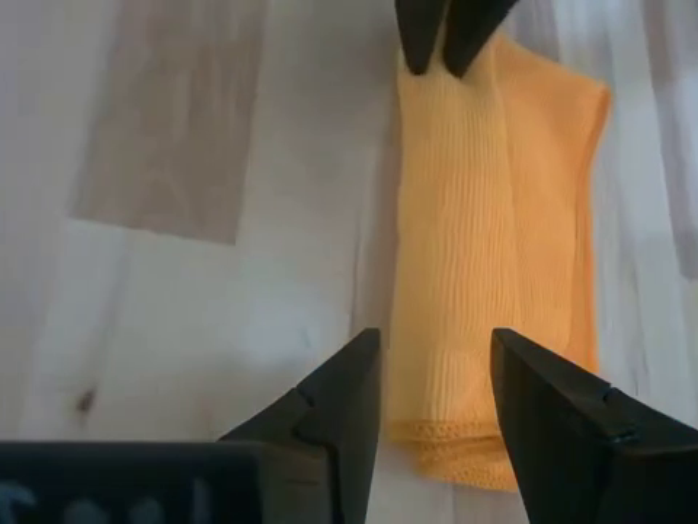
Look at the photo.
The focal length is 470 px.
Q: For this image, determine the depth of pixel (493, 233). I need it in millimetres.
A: About 182 mm.
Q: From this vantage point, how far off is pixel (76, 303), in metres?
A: Somewhere near 0.134 m.
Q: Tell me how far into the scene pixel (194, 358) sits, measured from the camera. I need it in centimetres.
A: I'd estimate 14.4 cm.
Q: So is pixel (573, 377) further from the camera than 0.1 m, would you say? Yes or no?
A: No.
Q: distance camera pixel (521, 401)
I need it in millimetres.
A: That's 83 mm.
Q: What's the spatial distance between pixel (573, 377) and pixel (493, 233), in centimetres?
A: It's about 11.3 cm.
